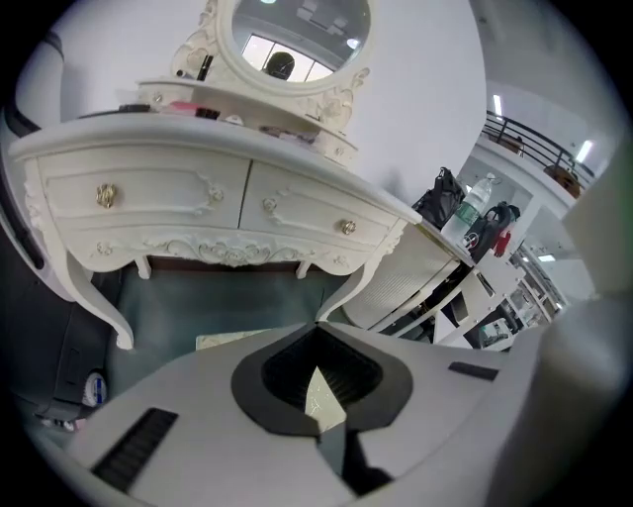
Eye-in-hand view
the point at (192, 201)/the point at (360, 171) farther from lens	the point at (360, 171)
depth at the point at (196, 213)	19 cm
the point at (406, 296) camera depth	71 cm
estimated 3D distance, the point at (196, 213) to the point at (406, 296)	90 cm
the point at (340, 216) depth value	30 cm
